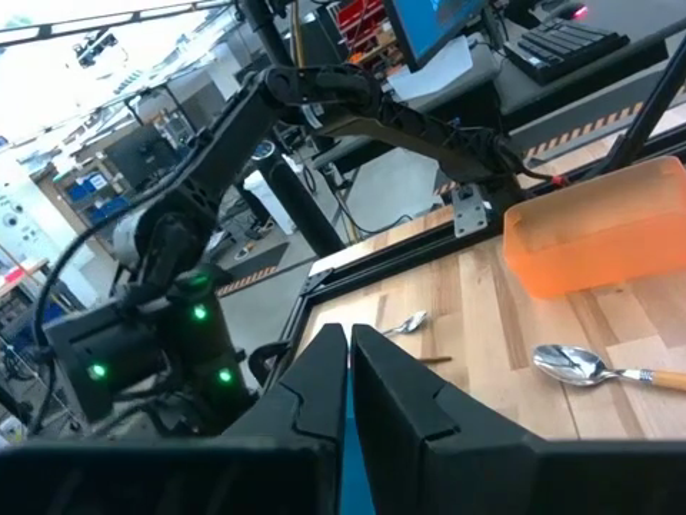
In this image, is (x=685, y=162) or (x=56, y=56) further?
(x=56, y=56)

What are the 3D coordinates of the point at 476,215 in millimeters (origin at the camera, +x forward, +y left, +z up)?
(744, -207, 66)

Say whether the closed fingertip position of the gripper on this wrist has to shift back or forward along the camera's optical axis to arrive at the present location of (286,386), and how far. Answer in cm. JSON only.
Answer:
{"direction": "back", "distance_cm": 3.8}

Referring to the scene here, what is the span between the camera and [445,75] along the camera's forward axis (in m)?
1.05

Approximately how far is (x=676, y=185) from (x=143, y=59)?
560.3 centimetres

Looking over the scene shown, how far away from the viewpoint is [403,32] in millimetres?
826

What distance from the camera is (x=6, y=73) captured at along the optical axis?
447.5 centimetres

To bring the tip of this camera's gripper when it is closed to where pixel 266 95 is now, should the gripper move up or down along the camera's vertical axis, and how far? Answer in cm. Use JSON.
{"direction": "up", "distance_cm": 16.7}

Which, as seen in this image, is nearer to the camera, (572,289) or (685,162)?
(572,289)

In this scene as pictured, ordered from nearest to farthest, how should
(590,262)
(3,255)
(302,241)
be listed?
(590,262), (302,241), (3,255)

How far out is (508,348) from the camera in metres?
0.51

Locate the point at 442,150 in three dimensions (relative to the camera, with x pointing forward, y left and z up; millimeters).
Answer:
(597, -124, 134)

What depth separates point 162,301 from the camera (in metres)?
0.34

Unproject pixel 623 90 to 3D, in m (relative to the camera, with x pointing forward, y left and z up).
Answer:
(0.933, -0.538, 0.320)

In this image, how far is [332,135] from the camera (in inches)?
20.08

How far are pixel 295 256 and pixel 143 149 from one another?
1949 mm

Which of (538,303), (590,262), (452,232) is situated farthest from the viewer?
(452,232)

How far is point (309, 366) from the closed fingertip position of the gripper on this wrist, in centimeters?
3.1

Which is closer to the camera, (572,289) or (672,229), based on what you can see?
(672,229)

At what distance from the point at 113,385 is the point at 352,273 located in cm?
56.2

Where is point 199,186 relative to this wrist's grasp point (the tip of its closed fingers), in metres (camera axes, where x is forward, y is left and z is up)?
(0.255, 0.117, 0.077)

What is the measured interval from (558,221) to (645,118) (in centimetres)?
17.1

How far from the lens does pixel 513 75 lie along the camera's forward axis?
1.10m

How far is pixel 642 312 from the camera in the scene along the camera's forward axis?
46.4 cm

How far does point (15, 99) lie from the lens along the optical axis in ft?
15.14

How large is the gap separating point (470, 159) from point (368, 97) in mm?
208

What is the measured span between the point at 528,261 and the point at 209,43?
5.50 meters
